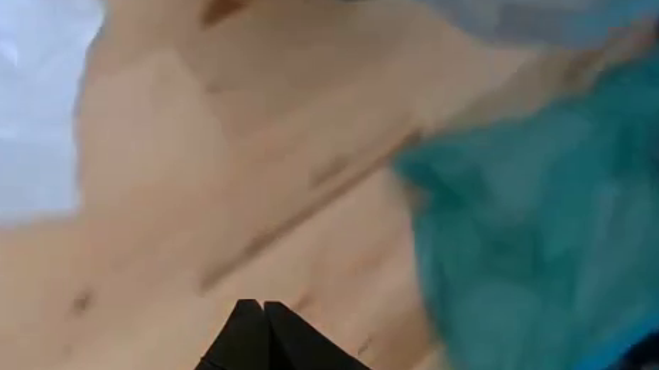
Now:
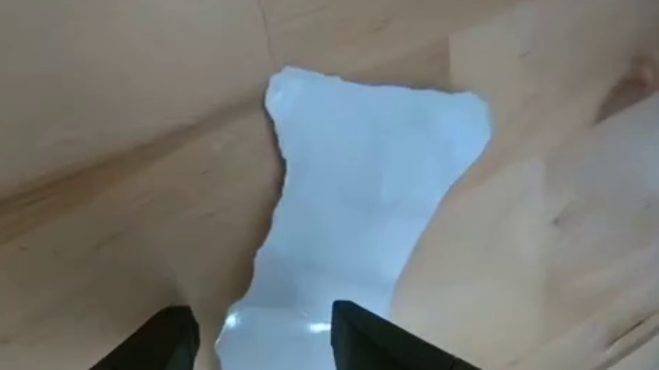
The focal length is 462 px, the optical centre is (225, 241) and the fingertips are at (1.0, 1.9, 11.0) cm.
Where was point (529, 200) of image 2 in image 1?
[176, 76]
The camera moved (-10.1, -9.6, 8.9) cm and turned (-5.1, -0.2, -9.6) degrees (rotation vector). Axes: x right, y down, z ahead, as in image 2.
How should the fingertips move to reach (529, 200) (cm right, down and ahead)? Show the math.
Same point in image 1: (176, 76)
Lens distortion: small
Corrected for the turn = (176, 76) rotated by (5.1, 0.2, 9.6) degrees = (209, 22)
Shift in x = 209 - 529 = -320 px
Pixels from centre = 209 - 225 = -16 px
Depth = (focal length × move right - pixels from centre × move ahead) / shift = (462 × (-10.1) - (-16) × 8.9) / (-320) = (-4666.2 - (-142.4)) / (-320) = -4523.8 / (-320) = 14.1 cm
Right of the camera ≈ 9.4 cm
Down from the camera ≈ -1.3 cm
Offset = (right, down, depth) - fingertips = (9.4, -1.3, 14.1) - (1.0, 1.9, 11.0) = (8.4, -3.2, 3.1) cm
Between the fingers? no
